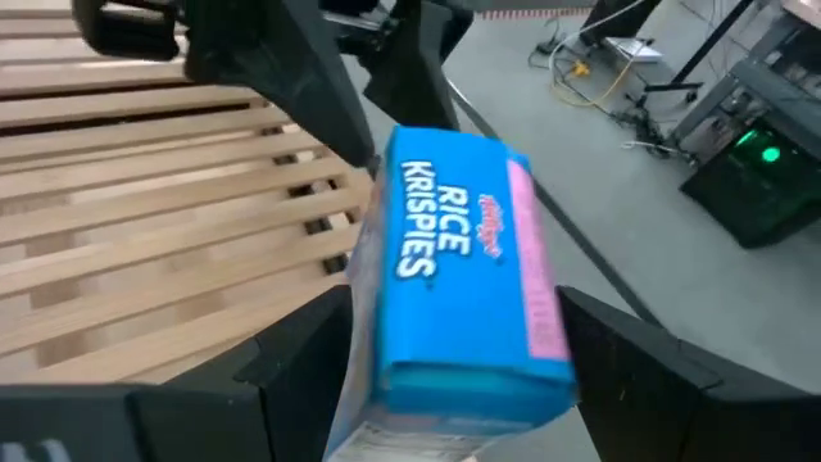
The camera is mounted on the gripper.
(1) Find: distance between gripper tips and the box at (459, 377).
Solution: 3.9 centimetres from the fingertips.
